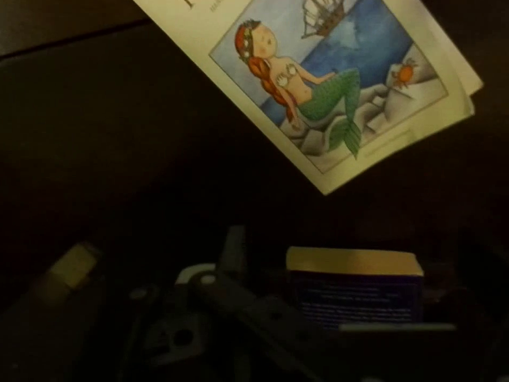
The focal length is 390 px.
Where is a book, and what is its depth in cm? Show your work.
Pixel: (357, 286)
Edges: (292, 287), (421, 292)
Apparent size = √((421 - 292)² + (292 - 287)²) = 129 px
Real size ≈ 9.9 cm
Distance from the camera = focal length · real size / apparent size = 390 · 9.9 / 129 = 29.9 cm
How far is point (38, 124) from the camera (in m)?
0.355
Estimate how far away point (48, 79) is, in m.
0.330
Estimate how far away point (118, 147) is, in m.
0.345
